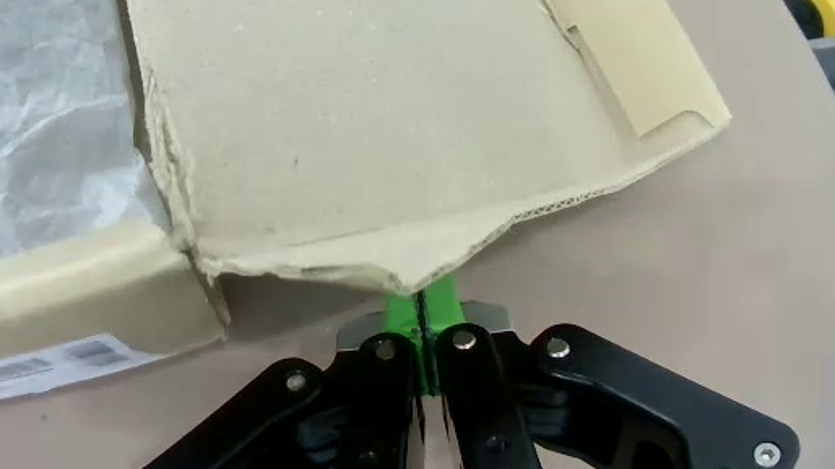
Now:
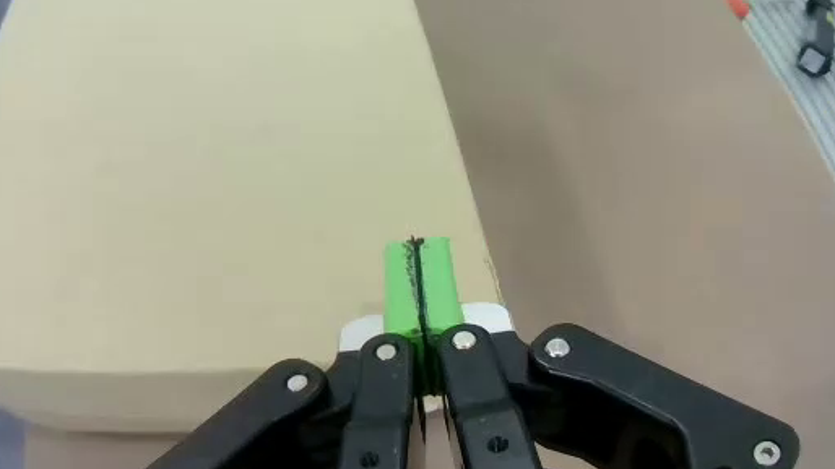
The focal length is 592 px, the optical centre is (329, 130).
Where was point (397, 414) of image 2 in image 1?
on the gripper
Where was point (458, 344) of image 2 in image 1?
on the gripper
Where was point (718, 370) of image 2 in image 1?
[647, 211]
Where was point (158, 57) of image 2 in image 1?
out of view
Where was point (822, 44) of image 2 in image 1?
out of view
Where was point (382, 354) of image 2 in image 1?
on the gripper
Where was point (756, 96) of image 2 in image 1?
out of view
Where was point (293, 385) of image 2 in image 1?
on the gripper
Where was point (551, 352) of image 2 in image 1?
on the gripper
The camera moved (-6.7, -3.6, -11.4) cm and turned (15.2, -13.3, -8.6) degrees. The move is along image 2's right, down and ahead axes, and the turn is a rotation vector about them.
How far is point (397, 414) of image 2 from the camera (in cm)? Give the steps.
Match in image 1: it moves with the camera, so can't triangulate
Depth ≈ 9.2 cm
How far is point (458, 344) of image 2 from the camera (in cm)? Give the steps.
Match in image 1: it moves with the camera, so can't triangulate
Depth ≈ 10.5 cm
